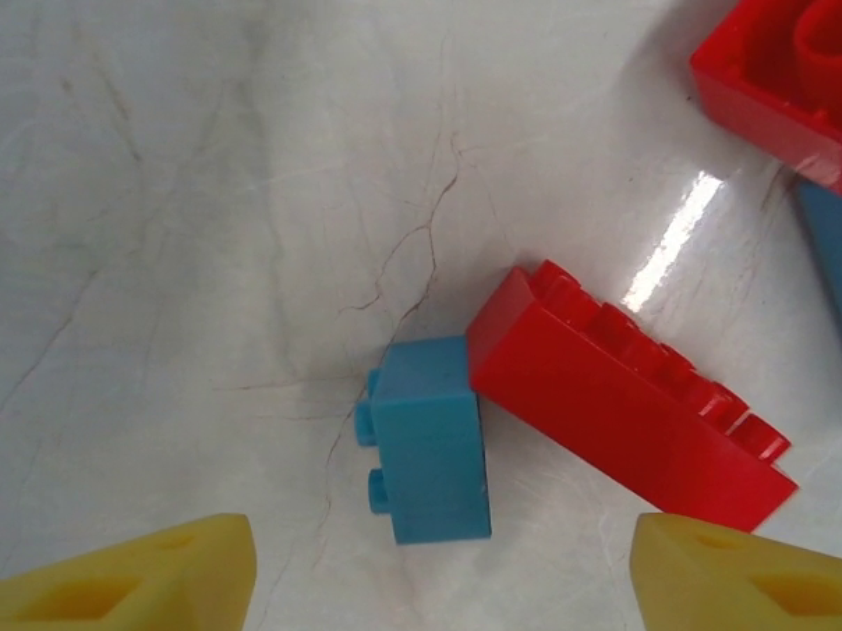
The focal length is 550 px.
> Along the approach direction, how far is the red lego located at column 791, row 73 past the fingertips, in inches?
About 1.1 inches along the axis.
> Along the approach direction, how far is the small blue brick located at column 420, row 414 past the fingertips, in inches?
About 0.5 inches along the axis.
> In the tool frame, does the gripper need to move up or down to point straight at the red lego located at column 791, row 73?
Go up.
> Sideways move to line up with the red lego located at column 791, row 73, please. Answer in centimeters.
5.5 centimeters to the right.
